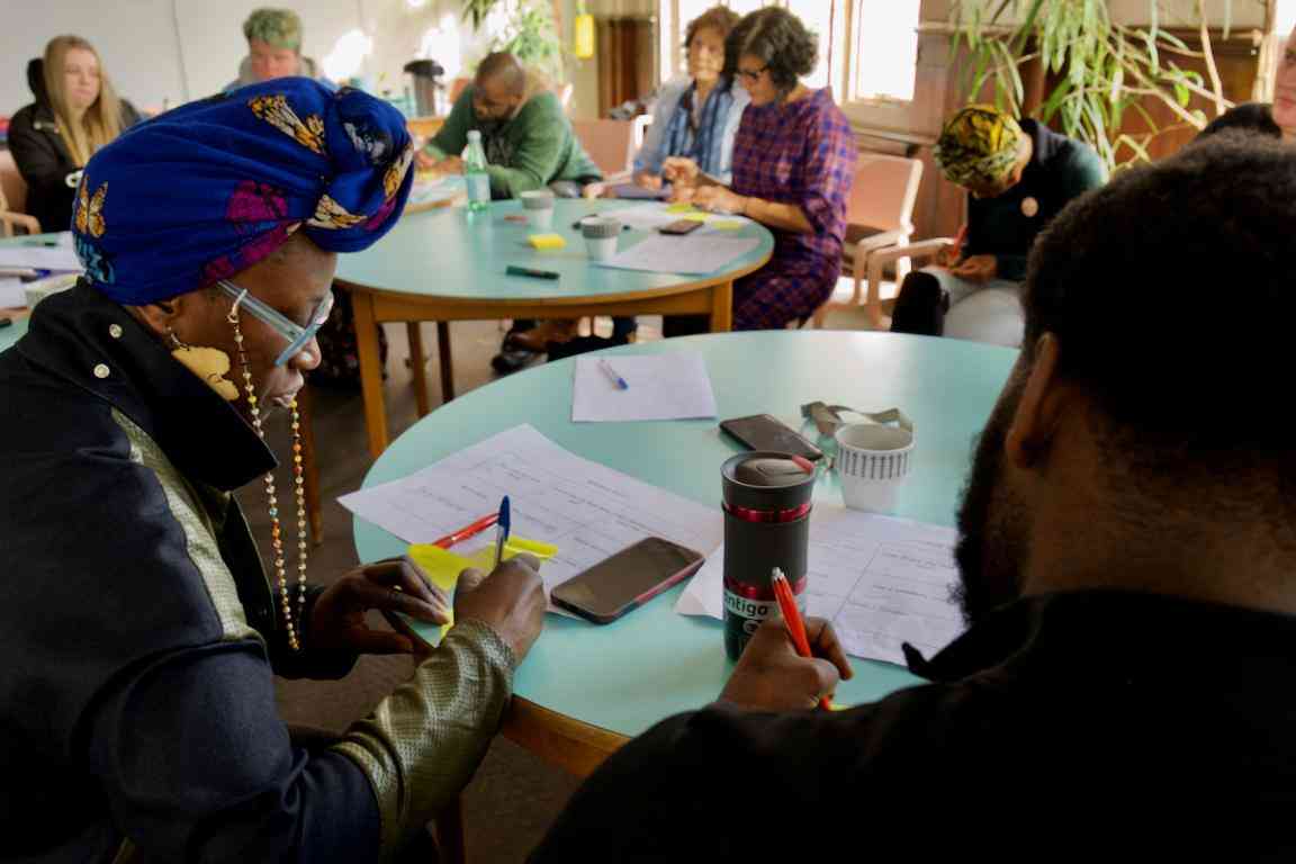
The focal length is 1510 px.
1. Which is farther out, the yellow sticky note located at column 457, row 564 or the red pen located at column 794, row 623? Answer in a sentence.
That would be the yellow sticky note.
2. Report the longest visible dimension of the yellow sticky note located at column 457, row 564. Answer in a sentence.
I'd say 0.12 m.
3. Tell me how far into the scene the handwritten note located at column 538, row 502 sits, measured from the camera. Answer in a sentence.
Its depth is about 1.42 m.
